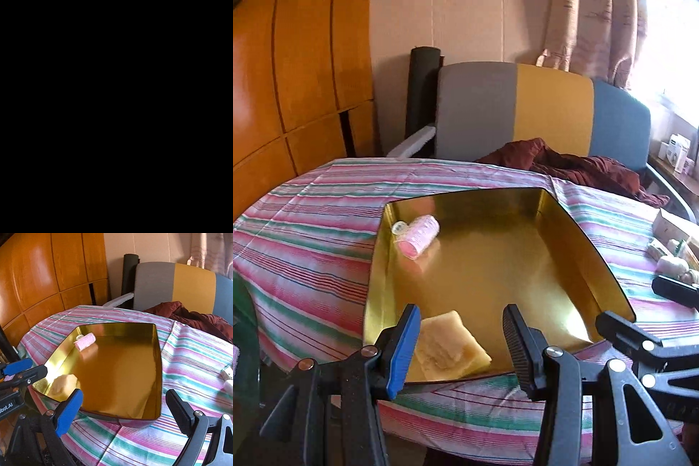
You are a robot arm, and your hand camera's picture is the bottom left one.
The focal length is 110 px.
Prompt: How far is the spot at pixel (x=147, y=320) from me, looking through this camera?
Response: approximately 45.1 cm

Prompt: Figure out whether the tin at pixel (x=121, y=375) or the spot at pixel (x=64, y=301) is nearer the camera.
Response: the tin at pixel (x=121, y=375)

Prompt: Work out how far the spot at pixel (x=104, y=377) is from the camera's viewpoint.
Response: approximately 25.5 cm

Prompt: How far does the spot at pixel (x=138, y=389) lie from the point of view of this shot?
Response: approximately 22.0 cm

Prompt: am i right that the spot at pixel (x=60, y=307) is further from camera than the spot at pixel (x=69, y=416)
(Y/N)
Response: Y

